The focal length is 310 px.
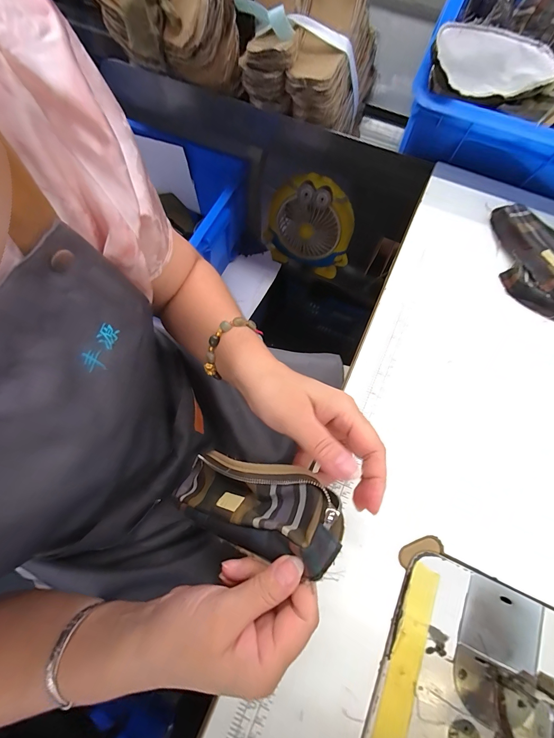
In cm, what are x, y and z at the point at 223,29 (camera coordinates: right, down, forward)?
(-7.7, -47.9, 45.9)

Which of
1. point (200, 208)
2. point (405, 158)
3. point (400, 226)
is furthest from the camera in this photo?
point (400, 226)

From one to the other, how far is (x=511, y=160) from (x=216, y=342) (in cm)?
48.4

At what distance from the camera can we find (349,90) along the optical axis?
1.705 feet

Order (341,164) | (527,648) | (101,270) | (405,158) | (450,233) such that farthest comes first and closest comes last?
(341,164) > (405,158) > (450,233) > (527,648) > (101,270)

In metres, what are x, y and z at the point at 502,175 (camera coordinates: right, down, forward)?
(0.330, -0.279, 0.460)

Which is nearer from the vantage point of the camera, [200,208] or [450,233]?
[450,233]

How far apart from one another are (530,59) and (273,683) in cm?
71.5

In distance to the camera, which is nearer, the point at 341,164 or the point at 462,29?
the point at 462,29

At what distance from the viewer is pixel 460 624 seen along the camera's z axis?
0.823 feet

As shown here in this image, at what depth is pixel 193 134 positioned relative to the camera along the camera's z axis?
756mm

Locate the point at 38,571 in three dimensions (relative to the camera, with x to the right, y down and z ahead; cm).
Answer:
(-28.6, 24.4, 35.6)

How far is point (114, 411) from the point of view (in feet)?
0.829

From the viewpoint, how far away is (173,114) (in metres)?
0.673

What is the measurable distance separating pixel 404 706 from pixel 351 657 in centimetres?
5.0

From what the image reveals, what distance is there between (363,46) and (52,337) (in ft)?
2.114

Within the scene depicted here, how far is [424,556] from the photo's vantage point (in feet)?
0.886

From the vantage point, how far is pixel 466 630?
249mm

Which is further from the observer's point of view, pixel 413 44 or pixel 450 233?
pixel 413 44

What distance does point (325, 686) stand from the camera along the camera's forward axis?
0.756 ft

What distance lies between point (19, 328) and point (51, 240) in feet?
0.179

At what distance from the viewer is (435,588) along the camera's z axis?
261 mm
